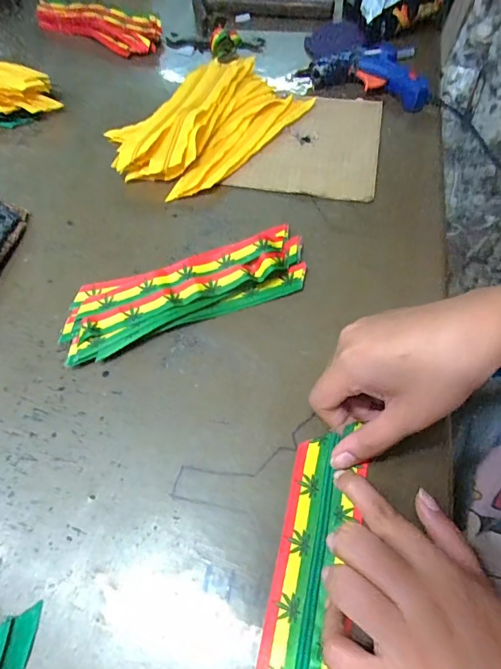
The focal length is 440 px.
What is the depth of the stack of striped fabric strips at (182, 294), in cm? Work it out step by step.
Opposite edges: (60, 336), (304, 262)
True size ~ 20.1 cm
Size in pixels = sqrt((304 - 60)**2 + (336 - 262)**2) = 255 px
Distance from the camera = focal length * true size / size in pixels = 440 * 20.1 / 255 = 34.7 cm
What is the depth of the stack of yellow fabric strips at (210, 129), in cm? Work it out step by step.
Opposite edges: (113, 168), (315, 98)
True size ~ 21.9 cm
Size in pixels = sqrt((315 - 113)**2 + (168 - 98)**2) = 214 px
Distance from the camera = focal length * true size / size in pixels = 440 * 21.9 / 214 = 45.0 cm
